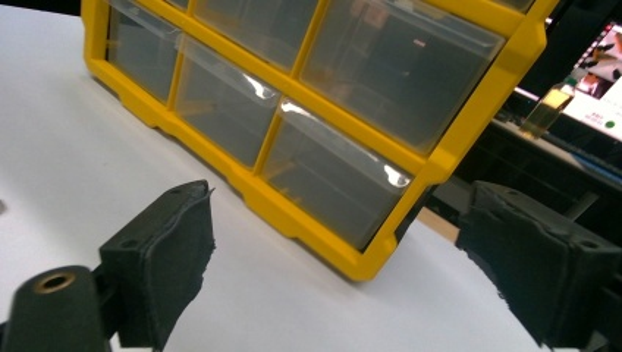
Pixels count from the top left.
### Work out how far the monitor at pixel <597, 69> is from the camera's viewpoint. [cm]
114.2 centimetres

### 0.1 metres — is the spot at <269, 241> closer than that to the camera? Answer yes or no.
No

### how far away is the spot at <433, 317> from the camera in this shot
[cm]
27.0 centimetres

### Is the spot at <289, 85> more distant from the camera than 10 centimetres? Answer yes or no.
Yes

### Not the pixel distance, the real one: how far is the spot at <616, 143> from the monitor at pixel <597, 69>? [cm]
29.4 centimetres

